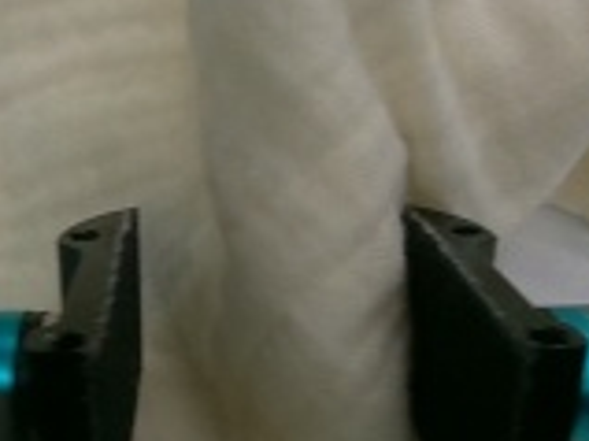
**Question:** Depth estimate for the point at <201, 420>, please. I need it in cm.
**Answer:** 9.4

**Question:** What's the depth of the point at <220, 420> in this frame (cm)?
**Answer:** 9.5

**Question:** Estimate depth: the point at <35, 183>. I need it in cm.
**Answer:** 11.2

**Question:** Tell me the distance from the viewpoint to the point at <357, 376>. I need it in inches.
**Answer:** 3.5

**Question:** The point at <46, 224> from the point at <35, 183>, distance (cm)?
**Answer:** 0.7

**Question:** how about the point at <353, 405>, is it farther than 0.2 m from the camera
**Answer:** no

